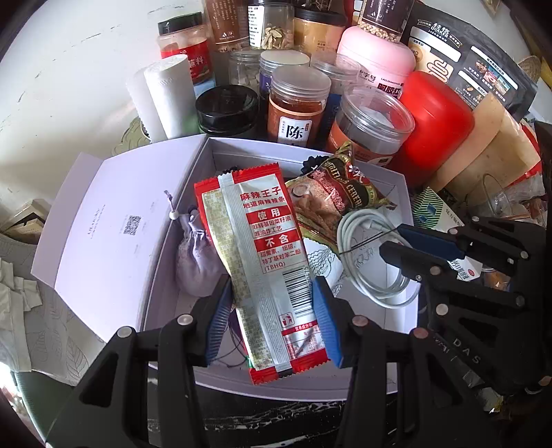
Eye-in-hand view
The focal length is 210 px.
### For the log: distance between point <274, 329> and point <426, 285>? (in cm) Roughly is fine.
9 cm.

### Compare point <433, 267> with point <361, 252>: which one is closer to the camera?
Point <433, 267>.

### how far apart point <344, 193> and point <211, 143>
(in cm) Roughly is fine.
15 cm.

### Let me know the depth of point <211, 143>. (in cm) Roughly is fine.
21 cm.

